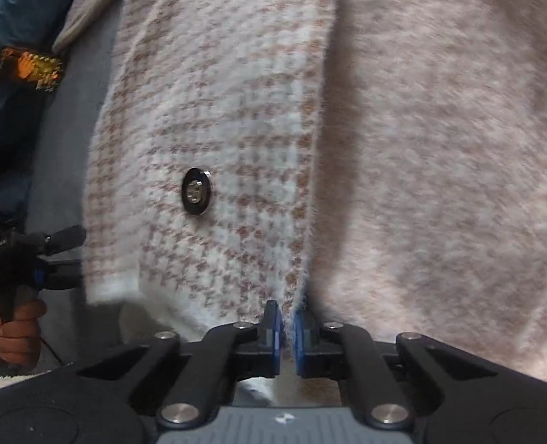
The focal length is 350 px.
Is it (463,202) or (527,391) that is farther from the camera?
(463,202)

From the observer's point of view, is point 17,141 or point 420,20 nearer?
point 420,20

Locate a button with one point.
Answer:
[195, 191]

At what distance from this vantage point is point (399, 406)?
0.07 meters

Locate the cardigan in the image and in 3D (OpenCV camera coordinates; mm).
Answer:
(230,120), at (-25, -59, 199)

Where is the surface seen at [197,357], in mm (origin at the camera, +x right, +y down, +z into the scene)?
(-20, 35, 87)

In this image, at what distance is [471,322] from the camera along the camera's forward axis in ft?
0.39

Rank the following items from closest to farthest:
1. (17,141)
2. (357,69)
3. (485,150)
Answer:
(485,150) < (357,69) < (17,141)

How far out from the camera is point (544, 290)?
0.328 feet

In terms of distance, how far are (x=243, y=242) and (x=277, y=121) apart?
2.51 inches

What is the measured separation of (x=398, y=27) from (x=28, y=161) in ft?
2.99

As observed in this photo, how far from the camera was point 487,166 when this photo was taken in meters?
0.11

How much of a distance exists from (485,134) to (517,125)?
0.01 m

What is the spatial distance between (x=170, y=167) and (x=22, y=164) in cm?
77.8

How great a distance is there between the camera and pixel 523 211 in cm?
10.6

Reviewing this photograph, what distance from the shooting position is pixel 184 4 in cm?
25.0

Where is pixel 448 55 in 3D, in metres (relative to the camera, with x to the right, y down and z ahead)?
(0.074, -0.072, 0.127)

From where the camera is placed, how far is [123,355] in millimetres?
86

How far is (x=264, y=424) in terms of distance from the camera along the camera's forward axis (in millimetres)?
63
